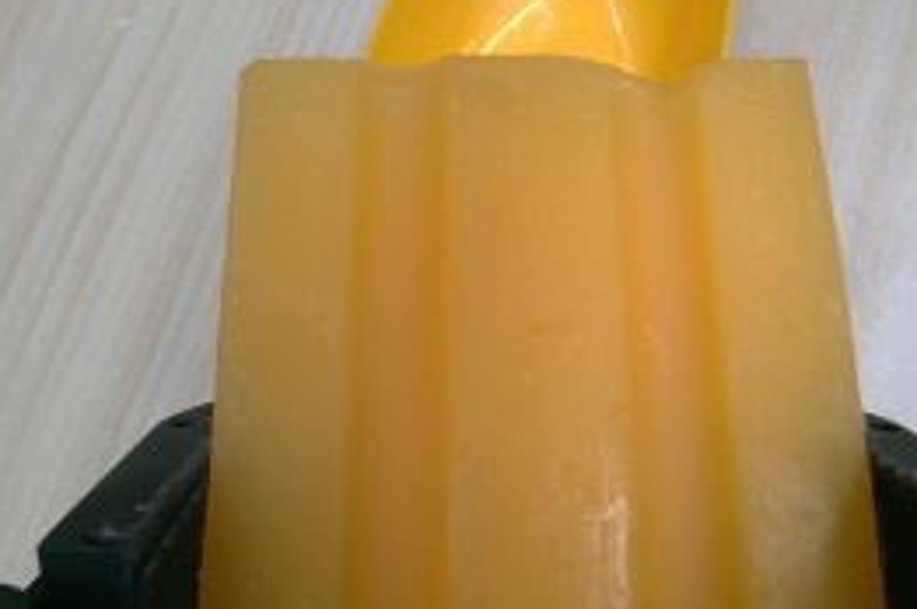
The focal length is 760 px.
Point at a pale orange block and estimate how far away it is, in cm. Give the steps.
Pixel: (537, 453)
Edge pixels: (215, 437), (862, 437)
Apparent size = 862 - 215 = 647 px
Real size ~ 6.7 cm
Depth = focal length * real size / apparent size = 760 * 6.7 / 647 = 7.9 cm
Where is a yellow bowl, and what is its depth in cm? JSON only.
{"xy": [554, 19], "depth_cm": 21.3}
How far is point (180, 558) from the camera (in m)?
0.072
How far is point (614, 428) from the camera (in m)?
0.077
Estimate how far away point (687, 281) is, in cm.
8.1
